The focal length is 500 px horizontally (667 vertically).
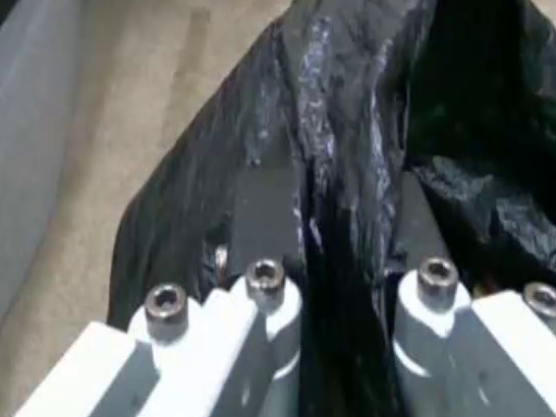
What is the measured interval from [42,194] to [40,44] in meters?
0.16

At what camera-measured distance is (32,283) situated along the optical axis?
24.20 inches

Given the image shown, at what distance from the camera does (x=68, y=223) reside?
67.3 centimetres

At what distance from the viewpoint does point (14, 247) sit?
23.14 inches

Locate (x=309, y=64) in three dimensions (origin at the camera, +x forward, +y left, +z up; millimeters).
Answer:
(138, -9, 30)

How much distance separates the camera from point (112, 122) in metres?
0.80

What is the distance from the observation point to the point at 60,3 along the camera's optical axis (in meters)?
0.77

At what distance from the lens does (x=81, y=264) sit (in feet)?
2.07

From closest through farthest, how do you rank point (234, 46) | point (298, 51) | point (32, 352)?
1. point (298, 51)
2. point (32, 352)
3. point (234, 46)

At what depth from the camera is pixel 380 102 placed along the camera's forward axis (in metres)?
0.12

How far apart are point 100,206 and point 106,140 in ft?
0.39

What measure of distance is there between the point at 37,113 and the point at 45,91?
43mm

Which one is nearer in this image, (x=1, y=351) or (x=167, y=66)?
(x=1, y=351)

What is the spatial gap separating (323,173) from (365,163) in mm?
11

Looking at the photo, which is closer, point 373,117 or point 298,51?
point 373,117

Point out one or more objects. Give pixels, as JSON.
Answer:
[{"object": "black bag", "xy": [488, 132]}]

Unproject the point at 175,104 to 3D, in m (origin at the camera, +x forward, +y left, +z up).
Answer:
(0.825, 0.171, 0.132)

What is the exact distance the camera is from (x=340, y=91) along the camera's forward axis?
12.9 centimetres
